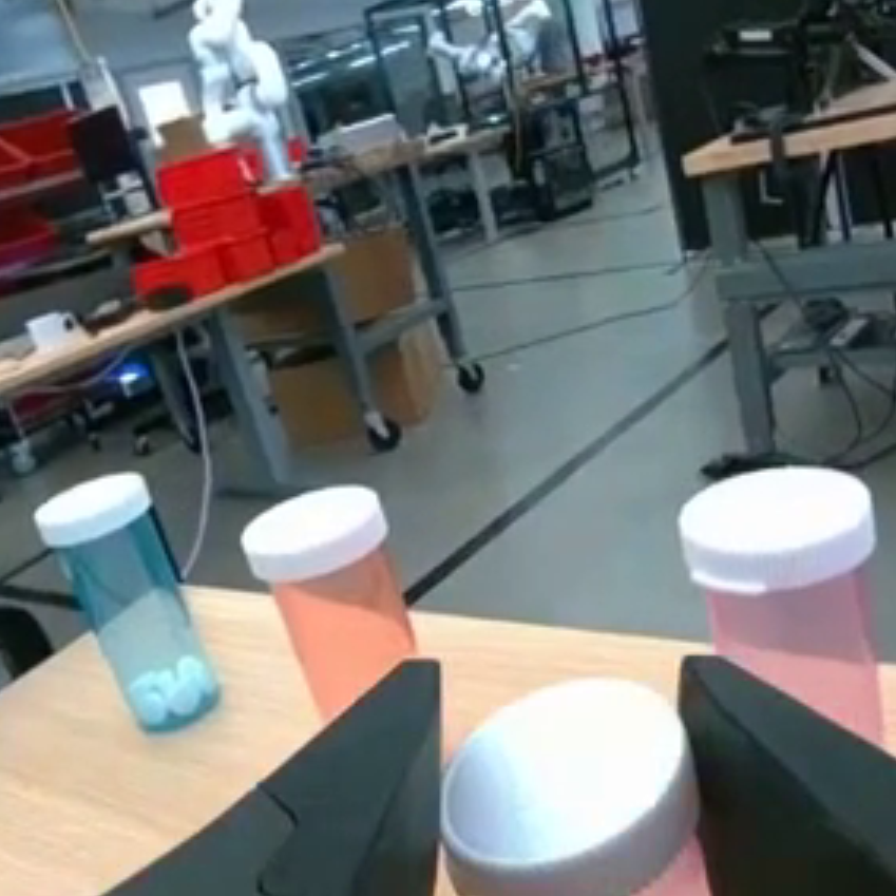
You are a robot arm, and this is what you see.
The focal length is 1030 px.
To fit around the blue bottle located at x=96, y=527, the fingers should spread 1 inch.
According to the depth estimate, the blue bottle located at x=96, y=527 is 9 inches from the camera.
